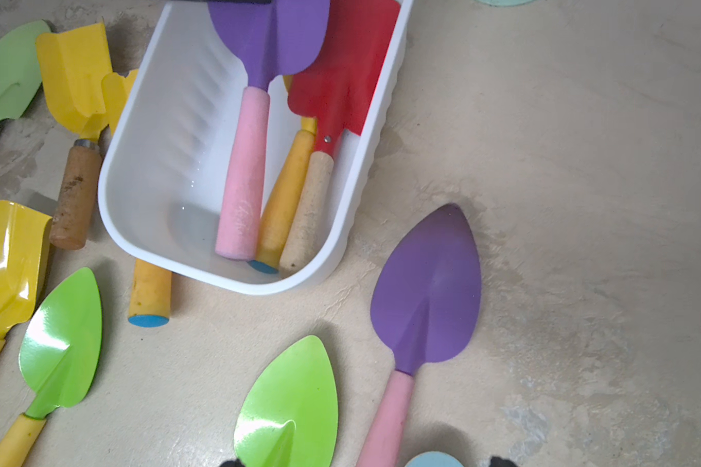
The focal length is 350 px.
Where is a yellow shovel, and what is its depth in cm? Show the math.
Pixel: (73, 54)
Opposite edges: (71, 30), (87, 233)
Span in pixels = √((87 - 71)² + (233 - 30)²) = 204 px
Real span ≈ 17.7 cm
Depth = focal length · real span / span in pixels = 350 · 17.7 / 204 = 30.4 cm
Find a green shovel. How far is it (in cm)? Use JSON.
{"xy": [290, 414], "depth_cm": 25.2}
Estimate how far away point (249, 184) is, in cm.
23.2
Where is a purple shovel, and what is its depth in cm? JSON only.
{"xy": [427, 292], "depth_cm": 24.7}
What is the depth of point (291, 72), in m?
0.252
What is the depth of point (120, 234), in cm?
22.1
